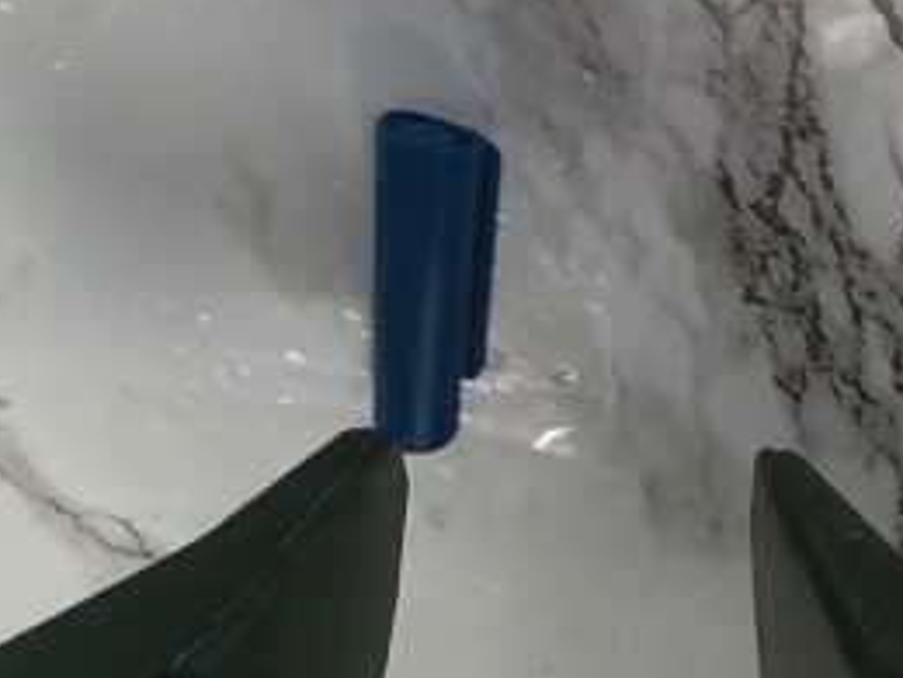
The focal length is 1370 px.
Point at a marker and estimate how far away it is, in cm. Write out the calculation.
Location: (439, 172)
Edges: (376, 282), (491, 284)
Size in pixels = √((491 − 376)² + (284 − 282)²) = 115 px
Physical size ≈ 1.4 cm
Distance = focal length × physical size ÷ size in pixels = 1370 × 1.4 ÷ 115 = 16.7 cm
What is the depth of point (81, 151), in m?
0.150
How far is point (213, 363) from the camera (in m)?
0.166
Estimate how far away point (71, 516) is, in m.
0.173
